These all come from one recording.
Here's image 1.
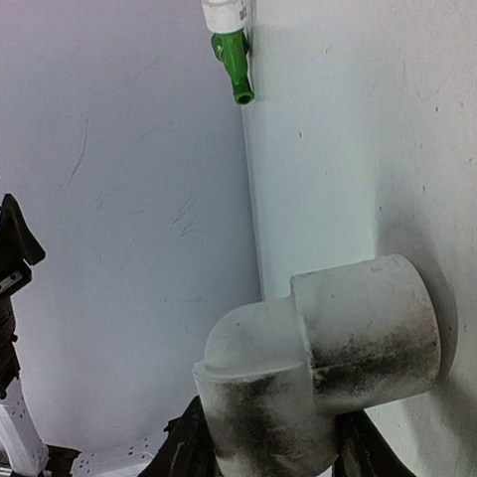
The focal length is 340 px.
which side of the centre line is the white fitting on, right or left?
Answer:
right
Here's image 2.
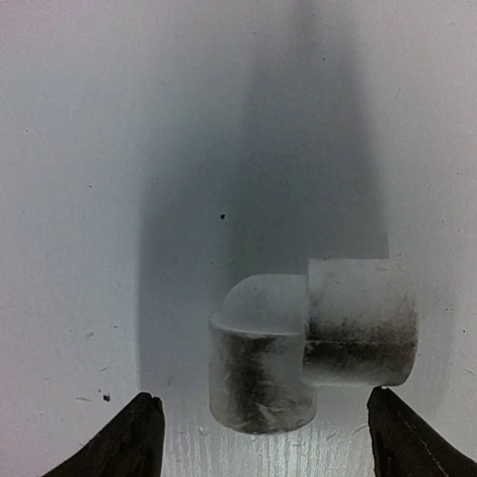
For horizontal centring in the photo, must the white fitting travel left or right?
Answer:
left
